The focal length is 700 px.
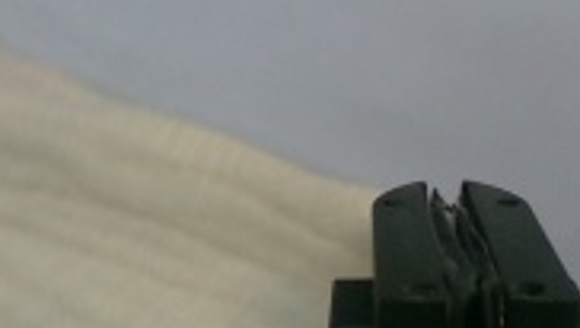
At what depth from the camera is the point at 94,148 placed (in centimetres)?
15.9

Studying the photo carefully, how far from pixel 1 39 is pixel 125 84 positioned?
40 mm

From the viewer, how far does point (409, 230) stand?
0.090 meters

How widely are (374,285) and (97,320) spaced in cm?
7.3

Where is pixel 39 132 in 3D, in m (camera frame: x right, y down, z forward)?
(-0.055, -0.007, 0.165)

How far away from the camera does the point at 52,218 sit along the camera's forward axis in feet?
0.506

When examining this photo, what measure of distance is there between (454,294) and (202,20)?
0.118m

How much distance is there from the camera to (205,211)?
14.6cm

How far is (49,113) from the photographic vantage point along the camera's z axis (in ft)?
0.549

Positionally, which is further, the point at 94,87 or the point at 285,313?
the point at 94,87

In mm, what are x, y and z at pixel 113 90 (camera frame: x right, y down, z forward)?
(-41, -17, 171)

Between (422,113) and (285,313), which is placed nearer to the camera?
(285,313)

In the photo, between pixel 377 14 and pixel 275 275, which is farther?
pixel 377 14

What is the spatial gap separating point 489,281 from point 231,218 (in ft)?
0.234

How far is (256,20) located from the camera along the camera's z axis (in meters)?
0.174

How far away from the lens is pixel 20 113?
170 mm

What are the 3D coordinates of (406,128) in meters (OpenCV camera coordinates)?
(0.025, -0.007, 0.147)

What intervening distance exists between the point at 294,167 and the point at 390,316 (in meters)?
0.074

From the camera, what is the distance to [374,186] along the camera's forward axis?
13.4 centimetres

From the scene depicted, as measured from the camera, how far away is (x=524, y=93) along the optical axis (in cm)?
14.6

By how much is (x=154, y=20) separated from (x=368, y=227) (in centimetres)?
8.9
